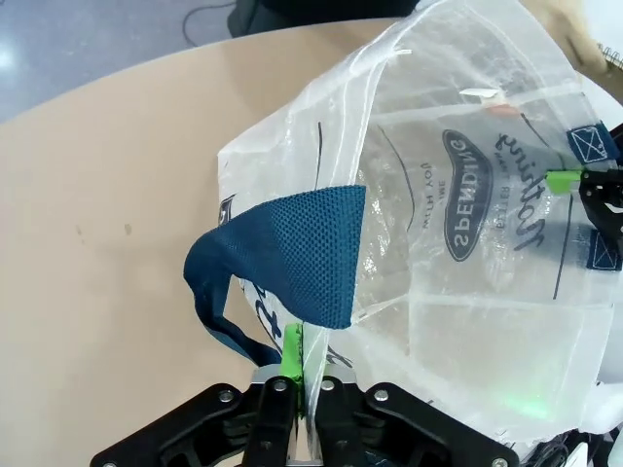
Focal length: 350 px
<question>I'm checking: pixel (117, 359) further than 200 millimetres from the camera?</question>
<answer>Yes.</answer>
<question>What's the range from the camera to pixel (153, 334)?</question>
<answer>346 millimetres.</answer>
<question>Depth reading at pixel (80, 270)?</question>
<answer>That's 324 millimetres.</answer>
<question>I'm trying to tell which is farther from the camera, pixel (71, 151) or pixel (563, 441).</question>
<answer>Pixel (563, 441) is further.</answer>
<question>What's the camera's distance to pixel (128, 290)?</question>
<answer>341 millimetres.</answer>
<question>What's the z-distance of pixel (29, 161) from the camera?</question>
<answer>Approximately 305 millimetres.</answer>
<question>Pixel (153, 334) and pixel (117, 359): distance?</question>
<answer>About 53 millimetres apart.</answer>
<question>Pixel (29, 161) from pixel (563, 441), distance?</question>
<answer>1308 millimetres or so.</answer>
